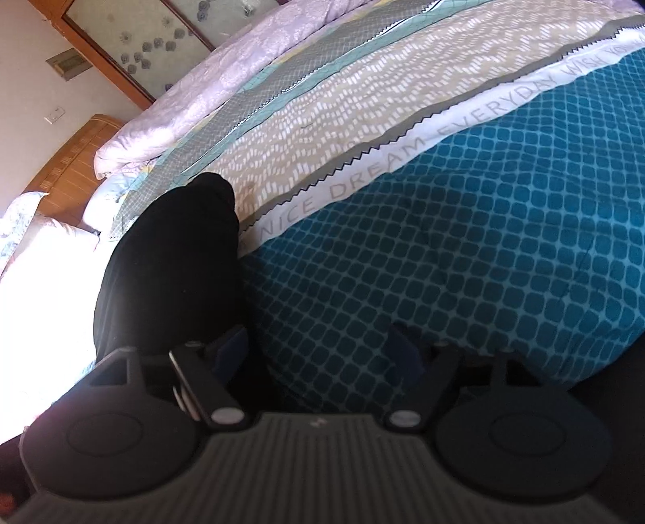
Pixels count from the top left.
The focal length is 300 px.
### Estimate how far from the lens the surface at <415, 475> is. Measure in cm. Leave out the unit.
4.0

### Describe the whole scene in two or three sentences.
This is a tilted view of a bedroom, with a bed spread with patterned bedding in blue, grey, white and lilac. A wooden headboard and pillows are on the left, and a wood-framed cabinet with pale decorated panels stands at the top. A black gripper fills the bottom of the view, with a dark fabric-covered shape just beyond it.

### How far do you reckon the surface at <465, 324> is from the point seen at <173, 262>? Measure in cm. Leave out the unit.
18.3

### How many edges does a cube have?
Twelve edges

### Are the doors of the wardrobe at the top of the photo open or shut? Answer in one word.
Shut

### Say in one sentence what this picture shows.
A dark gripper is held in front of a bed covered with a patterned blue, grey and white cover, with pillows and a wooden headboard off to the left.

